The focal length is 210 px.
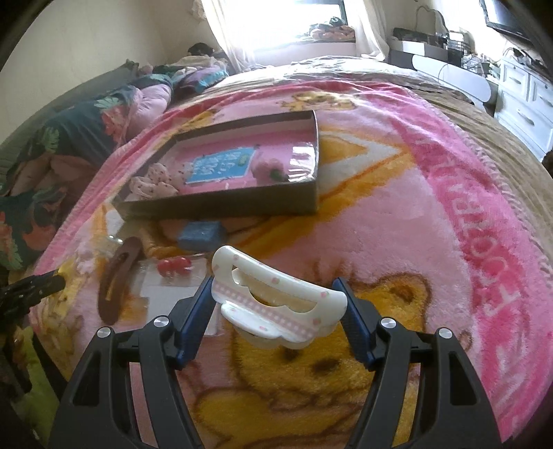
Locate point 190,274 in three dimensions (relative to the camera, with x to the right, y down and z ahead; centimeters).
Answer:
(-7.5, 4.2, 17.6)

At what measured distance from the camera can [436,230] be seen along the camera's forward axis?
0.163 meters

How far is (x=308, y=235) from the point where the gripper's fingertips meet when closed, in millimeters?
80

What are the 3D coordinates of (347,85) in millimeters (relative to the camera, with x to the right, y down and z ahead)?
(230, -445, 532)

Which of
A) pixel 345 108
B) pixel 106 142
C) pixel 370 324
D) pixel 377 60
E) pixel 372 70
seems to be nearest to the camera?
pixel 370 324

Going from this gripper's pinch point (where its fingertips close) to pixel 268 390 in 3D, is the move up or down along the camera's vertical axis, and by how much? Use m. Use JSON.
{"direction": "down", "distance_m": 0.071}

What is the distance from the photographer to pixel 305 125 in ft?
1.154

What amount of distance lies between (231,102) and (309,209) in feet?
1.955

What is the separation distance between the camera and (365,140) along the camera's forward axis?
0.292 m

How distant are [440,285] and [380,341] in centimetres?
11.4

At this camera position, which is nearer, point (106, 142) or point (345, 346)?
point (345, 346)

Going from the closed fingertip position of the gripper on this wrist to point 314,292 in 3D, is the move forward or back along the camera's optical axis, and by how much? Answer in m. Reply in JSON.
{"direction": "back", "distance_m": 0.037}

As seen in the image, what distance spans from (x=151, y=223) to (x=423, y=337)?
314 mm

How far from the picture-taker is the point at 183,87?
40.92 inches

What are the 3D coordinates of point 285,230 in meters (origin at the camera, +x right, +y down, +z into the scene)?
(0.011, 0.004, 0.208)

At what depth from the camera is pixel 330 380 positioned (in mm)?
107

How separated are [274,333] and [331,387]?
6.9 centimetres

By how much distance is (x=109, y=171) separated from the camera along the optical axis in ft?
1.633

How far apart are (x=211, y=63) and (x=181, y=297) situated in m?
2.465

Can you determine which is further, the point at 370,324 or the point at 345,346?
the point at 345,346

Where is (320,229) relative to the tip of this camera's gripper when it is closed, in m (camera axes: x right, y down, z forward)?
(0.043, -0.034, 0.070)

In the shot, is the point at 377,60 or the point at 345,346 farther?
the point at 377,60

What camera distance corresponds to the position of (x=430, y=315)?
116 mm

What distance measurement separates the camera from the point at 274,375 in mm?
116

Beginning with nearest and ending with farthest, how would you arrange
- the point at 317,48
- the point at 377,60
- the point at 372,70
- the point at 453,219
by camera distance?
1. the point at 453,219
2. the point at 372,70
3. the point at 377,60
4. the point at 317,48

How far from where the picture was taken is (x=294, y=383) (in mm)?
110

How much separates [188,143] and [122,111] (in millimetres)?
434
